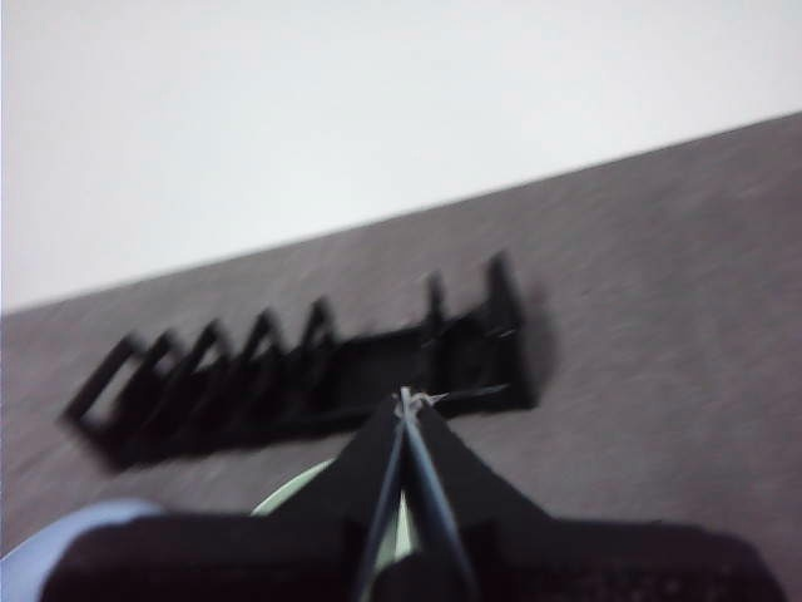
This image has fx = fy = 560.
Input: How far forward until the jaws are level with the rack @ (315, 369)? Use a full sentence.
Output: The gripper's remaining advance to be level with the rack @ (315, 369) is 0.340 m.
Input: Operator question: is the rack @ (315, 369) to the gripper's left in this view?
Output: Yes
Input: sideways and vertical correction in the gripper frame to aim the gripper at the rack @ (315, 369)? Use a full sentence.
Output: The in-plane displacement from the gripper axis to the rack @ (315, 369) amounts to 0.086 m left and 0.173 m down.
